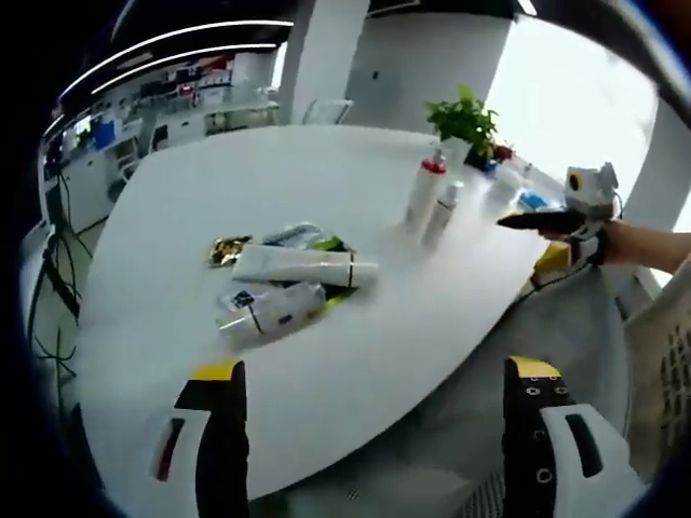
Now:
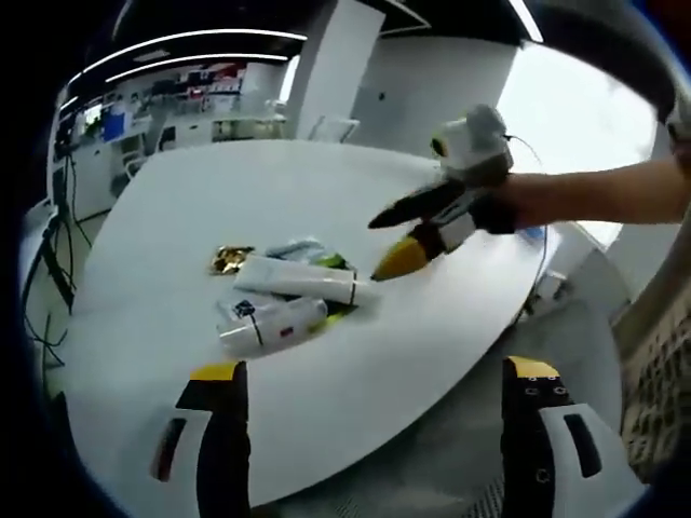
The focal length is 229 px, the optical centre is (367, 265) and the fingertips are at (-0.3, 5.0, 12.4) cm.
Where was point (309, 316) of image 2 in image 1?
[307, 302]
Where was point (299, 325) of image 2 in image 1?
[297, 312]
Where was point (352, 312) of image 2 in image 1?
[351, 294]
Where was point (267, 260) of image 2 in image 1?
[263, 248]
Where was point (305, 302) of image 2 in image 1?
[302, 288]
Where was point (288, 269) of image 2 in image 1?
[285, 255]
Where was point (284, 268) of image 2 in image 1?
[281, 254]
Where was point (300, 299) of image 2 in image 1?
[298, 285]
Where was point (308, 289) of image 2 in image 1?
[305, 275]
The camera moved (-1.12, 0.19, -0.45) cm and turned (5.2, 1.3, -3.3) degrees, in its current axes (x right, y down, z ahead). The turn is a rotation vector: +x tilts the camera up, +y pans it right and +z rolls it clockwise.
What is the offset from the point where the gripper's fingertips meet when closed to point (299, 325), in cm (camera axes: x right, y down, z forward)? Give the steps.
Same point in image 1: (297, 312)
Lens distortion: small
With the camera's turn undone = (297, 312) rotated by (-5.2, -1.3, 3.3) degrees = (286, 330)
Disparity in x = 286 - 299 = -13 px
Pixels from centre = 286 - 367 = -81 px
Depth = (focal length * move right - pixels from centre * move ahead) / disparity = (229 * (-1.12) - (-81) * (-0.45)) / (-13) = (-256.48 - 36.45) / (-13) = -292.93 / (-13) = 22.5 cm
Right of the camera ~ -7.1 cm
Down from the camera ~ 6.2 cm
Offset = (right, down, depth) - fingertips = (-7.1, 6.2, 22.5) - (-0.3, 5.0, 12.4) = (-6.8, 1.2, 10.1) cm
If I closed now, would that point be between the fingertips? no
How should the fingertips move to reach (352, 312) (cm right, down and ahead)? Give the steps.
Same point in image 1: (351, 294)
Lens distortion: small
With the camera's turn undone = (351, 294) rotated by (-5.2, -1.3, 3.3) degrees = (343, 314)
Disparity in x = 343 - 352 = -9 px, too small to triangulate
Depth by eye ~ 29.0 cm
Right of the camera = (x - centre x) * depth / focal length = (352 - 367) * 29.0 / 229 = -1.9 cm
Down from the camera = (y - centre y) * depth / focal length = (312 - 265) * 29.0 / 229 = 6.0 cm
Offset = (right, down, depth) - fingertips = (-1.9, 6.0, 29.0) - (-0.3, 5.0, 12.4) = (-1.6, 1.0, 16.6) cm
If I closed now, would that point be between the fingertips? no
